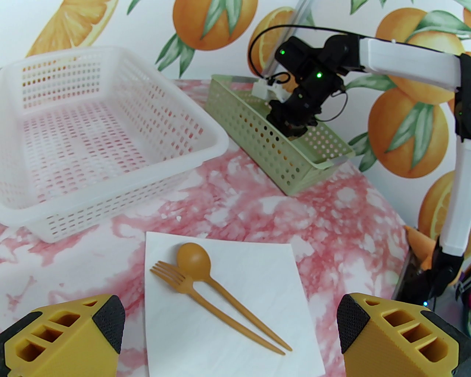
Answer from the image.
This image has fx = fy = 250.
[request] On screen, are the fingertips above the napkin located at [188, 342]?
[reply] Yes.
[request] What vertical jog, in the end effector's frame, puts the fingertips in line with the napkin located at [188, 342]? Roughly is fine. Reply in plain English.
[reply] In the tool frame, the napkin located at [188, 342]'s up/down displacement from the approach line is 0.15 m down.
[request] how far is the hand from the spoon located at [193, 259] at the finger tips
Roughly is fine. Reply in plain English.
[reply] The straight-line distance between the gripper tips and the spoon located at [193, 259] is 0.17 m.
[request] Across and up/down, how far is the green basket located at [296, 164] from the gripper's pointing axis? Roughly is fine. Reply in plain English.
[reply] To center the green basket located at [296, 164] on the tool axis, the gripper moves 0.12 m right and 0.06 m down.
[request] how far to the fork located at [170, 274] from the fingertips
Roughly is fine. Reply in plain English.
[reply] The gap from the gripper tips to the fork located at [170, 274] is around 0.17 m.
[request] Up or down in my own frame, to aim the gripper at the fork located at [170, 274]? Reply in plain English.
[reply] In the gripper's own frame, the vertical direction toward the fork located at [170, 274] is down.
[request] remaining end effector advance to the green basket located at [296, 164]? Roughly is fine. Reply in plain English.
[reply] The along-axis distance from the fingertips to the green basket located at [296, 164] works out to 0.29 m.
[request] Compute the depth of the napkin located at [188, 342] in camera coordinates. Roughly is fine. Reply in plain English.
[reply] The distance from the camera to the napkin located at [188, 342] is 0.21 m.
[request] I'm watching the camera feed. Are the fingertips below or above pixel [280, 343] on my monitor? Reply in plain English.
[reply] The fingertips appear above pixel [280, 343] in the picture.
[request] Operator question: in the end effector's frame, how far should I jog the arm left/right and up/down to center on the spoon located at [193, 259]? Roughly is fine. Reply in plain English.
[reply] To line the gripper up with the spoon located at [193, 259] in its own frame, it should move 0.03 m left and 0.10 m down.
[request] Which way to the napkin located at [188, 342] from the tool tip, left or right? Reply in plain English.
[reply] Relative to my fingers, the napkin located at [188, 342] is on my left.
